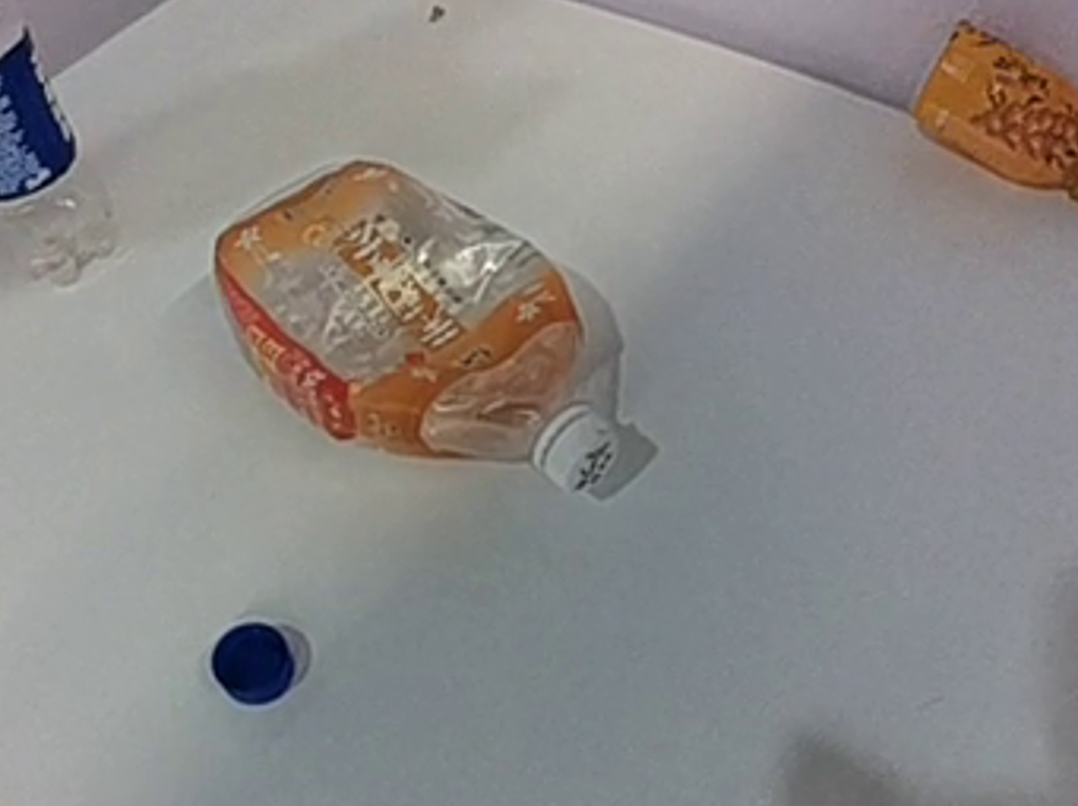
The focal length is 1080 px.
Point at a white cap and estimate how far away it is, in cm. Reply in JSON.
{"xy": [576, 447], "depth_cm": 40.1}
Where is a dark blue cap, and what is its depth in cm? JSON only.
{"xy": [254, 662], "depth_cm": 40.2}
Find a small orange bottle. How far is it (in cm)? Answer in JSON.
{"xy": [1006, 109], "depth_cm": 48.5}
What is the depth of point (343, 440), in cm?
44.6
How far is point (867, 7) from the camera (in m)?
0.556
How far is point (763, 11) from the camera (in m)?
0.606
